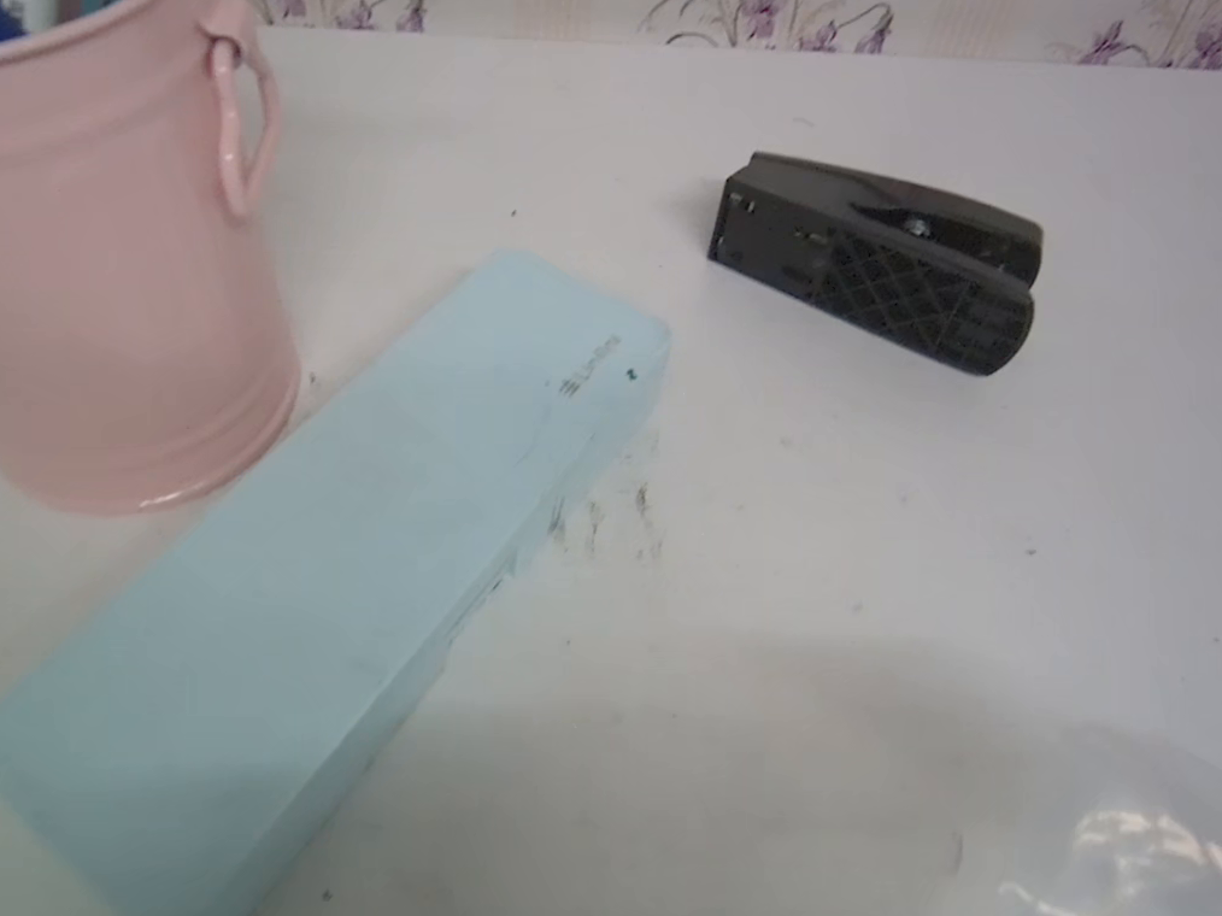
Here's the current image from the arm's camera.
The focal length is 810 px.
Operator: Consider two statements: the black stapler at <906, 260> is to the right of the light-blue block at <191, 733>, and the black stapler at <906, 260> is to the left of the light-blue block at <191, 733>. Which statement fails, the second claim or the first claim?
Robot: the second claim
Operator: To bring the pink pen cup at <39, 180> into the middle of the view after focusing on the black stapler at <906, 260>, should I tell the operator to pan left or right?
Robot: left
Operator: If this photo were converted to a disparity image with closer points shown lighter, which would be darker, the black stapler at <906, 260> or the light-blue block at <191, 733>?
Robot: the black stapler
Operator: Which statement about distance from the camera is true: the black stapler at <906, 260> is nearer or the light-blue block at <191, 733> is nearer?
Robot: the light-blue block is nearer
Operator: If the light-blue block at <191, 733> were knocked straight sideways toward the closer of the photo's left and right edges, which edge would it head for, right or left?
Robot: left
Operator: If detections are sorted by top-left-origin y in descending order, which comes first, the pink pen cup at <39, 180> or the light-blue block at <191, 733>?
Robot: the light-blue block
